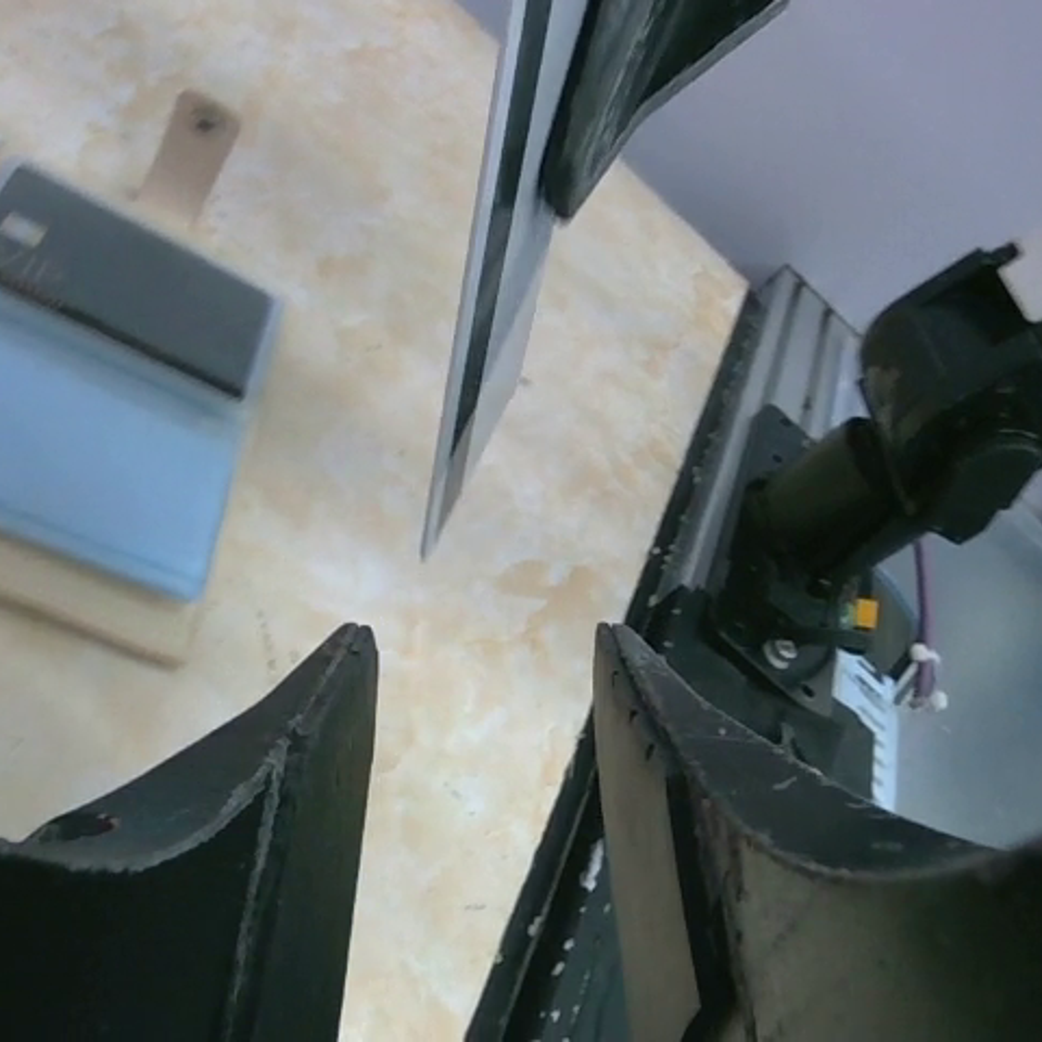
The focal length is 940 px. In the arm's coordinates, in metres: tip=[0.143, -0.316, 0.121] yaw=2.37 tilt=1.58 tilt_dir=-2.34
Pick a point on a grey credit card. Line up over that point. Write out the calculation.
Grey credit card: at (515, 218)
Where the gripper would land: (219, 866)
Gap right in the image ≈ -0.024 m, after correcting for the viewing angle (in raw pixels, the point is right of the landing spot)
Gap up in the image ≈ 0.038 m
Image right, in the arm's axes = (cos(yaw), sin(yaw)) = (cos(2.37), sin(2.37)) = (-0.717, 0.697)
Image up, in the arm's axes = (-sin(yaw), cos(yaw)) = (-0.697, -0.717)
Move = gap right × image right + gap up × image up = -0.024 × (-0.717, 0.697) + 0.038 × (-0.697, -0.717) = (-0.009, -0.044) m
Target = tip + move = (0.143, -0.316) + (-0.009, -0.044) = (0.134, -0.360) m
Distance to move = √((-0.009)² + (-0.044)²) = 0.045 m
Lined up before moving (within 0.02 m)? 0.045 ≥ 0.02, so no
